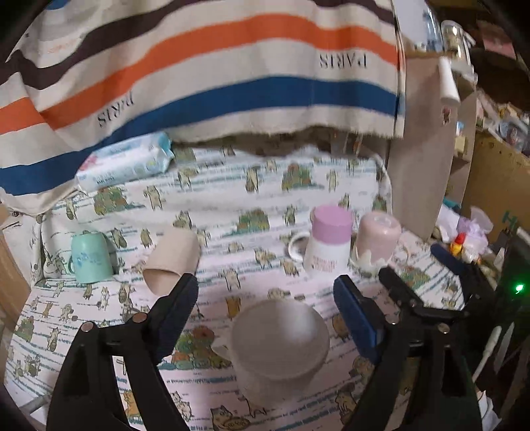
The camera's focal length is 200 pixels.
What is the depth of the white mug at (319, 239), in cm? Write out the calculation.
Physical size ≈ 11.4 cm
Opposite edges: (316, 275), (323, 205)
Size in the image = sqrt((323 - 316)^2 + (275 - 205)^2) = 70 px
Distance from the camera = focal length * physical size / size in the image = 200 * 11.4 / 70 = 32.6 cm
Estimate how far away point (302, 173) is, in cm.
43.4
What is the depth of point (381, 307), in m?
0.258
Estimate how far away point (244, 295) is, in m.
0.295
